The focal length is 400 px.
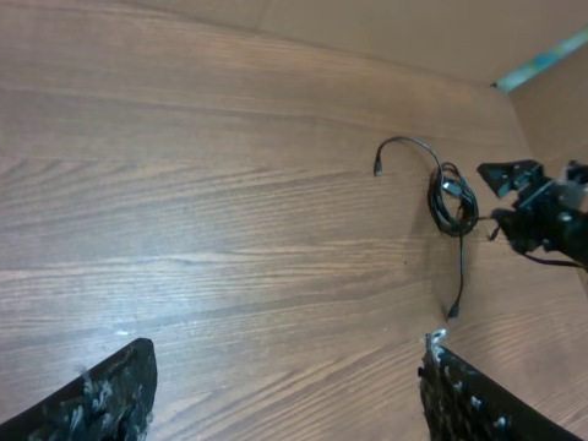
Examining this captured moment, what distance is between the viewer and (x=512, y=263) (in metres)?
0.812

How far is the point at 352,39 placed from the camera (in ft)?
2.466

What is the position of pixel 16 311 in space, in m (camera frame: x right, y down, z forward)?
(-0.275, 0.090, 0.391)

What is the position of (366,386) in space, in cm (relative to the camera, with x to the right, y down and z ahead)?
(10.2, 23.3, 55.5)

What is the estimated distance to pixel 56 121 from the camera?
0.470m

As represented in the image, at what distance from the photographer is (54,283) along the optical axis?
415 millimetres

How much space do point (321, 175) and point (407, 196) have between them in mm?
184

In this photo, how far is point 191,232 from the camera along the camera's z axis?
50.7 centimetres

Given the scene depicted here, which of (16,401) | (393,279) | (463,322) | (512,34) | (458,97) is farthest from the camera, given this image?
(458,97)

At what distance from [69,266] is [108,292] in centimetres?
4.9

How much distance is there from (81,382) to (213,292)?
43.4 cm

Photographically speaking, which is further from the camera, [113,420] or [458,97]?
[458,97]

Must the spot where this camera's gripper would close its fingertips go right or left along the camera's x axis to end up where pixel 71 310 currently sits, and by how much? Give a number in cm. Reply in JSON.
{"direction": "left", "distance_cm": 23.2}

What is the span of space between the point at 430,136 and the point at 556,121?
1.298 feet

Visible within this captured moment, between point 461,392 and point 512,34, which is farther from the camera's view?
point 512,34

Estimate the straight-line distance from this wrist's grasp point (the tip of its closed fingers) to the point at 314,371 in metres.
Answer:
0.460

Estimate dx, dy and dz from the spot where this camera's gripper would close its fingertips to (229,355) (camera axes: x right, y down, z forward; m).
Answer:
(-0.077, 0.129, 0.383)

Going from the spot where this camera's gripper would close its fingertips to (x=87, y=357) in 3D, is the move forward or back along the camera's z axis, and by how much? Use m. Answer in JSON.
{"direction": "forward", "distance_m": 0.312}

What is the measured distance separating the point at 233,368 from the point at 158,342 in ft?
0.308

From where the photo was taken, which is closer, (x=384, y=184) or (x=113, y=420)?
(x=113, y=420)

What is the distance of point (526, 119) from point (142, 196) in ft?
3.228

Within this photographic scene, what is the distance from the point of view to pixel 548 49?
3.028ft

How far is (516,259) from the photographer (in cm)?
82.6

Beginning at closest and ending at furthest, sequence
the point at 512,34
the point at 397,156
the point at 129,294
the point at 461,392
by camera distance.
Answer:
the point at 461,392
the point at 129,294
the point at 397,156
the point at 512,34

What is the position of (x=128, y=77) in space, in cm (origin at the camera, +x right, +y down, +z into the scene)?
(-22.4, -19.2, 53.4)

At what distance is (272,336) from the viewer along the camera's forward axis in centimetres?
51.2

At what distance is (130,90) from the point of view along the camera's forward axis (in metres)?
0.531
